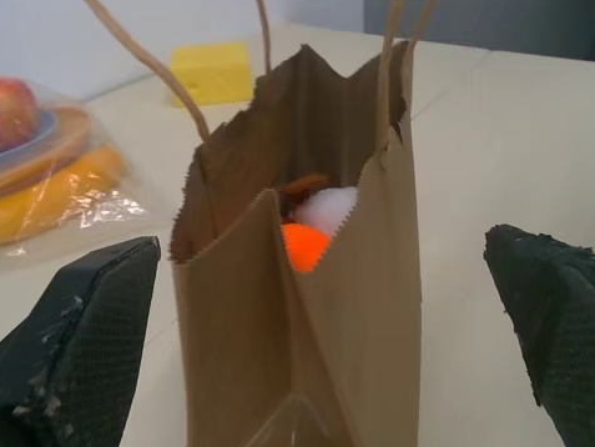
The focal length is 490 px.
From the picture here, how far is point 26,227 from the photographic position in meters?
0.38

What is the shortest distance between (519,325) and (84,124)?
445mm

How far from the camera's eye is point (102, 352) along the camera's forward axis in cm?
7.2

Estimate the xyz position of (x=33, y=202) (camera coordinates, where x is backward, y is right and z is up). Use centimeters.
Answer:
(-37.7, -20.6, 1.6)

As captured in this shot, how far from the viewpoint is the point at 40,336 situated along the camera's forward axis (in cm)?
6.4

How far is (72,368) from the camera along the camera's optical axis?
6.3 centimetres

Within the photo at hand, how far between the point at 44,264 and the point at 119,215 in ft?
0.23

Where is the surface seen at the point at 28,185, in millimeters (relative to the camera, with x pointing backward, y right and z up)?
(-382, -213, 30)

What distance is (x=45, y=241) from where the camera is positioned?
38.1 cm

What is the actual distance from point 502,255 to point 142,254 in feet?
0.23

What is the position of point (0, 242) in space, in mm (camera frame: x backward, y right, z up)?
(-368, -227, -15)

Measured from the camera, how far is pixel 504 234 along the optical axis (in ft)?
0.32

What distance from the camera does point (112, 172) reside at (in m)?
0.42

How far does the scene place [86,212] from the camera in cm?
39.8

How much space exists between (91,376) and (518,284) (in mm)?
73

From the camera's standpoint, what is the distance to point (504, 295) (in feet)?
0.32
